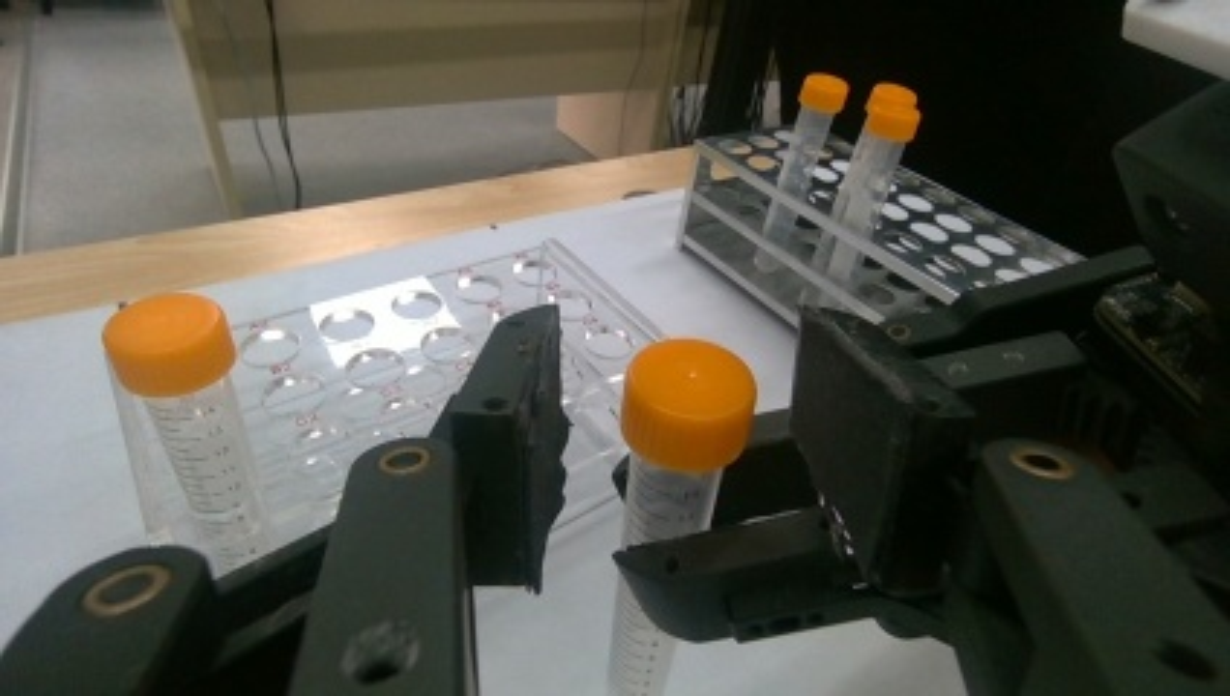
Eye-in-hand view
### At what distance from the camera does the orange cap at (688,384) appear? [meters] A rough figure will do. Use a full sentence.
The camera sees the orange cap at (688,384) at a depth of 0.10m.

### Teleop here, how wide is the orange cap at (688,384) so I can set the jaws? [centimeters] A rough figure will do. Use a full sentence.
The orange cap at (688,384) measures 2cm across.

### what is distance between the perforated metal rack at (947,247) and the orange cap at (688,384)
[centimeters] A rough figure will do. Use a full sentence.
Between the perforated metal rack at (947,247) and the orange cap at (688,384), the distance is 25cm.

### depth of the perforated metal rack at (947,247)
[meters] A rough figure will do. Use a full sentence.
The perforated metal rack at (947,247) sits 0.30m from the camera.

